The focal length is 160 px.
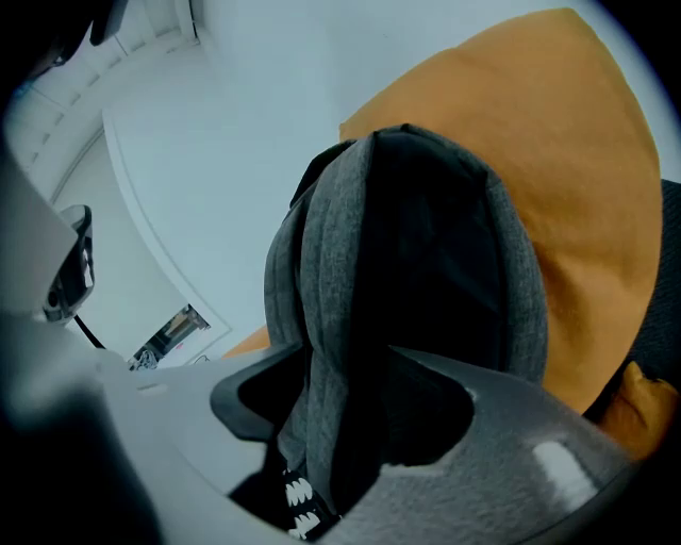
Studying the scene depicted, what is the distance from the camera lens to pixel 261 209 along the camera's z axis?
92.7 cm

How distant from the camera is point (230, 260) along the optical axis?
3.066 ft

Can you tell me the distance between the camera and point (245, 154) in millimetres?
788

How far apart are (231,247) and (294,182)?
0.581 metres

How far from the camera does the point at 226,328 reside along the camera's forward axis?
103.4 cm

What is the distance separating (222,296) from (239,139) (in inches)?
41.08

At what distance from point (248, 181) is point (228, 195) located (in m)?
0.152

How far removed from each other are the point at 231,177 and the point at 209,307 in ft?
2.918

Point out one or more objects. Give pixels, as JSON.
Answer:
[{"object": "backpack", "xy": [414, 267]}]

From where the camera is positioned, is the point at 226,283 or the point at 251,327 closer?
the point at 226,283

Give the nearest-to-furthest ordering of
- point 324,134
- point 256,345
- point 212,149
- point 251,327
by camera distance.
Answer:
point 256,345, point 324,134, point 212,149, point 251,327

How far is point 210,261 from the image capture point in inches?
34.68

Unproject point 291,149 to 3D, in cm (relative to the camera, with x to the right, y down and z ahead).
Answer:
(-26.7, -63.4, 71.1)

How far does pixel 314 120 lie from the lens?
544mm

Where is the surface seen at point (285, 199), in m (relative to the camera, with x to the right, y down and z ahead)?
(-0.364, -0.458, 0.966)

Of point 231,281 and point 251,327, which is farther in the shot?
point 251,327

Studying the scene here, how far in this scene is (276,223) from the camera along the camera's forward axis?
38.81 inches

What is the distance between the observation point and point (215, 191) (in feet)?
2.569
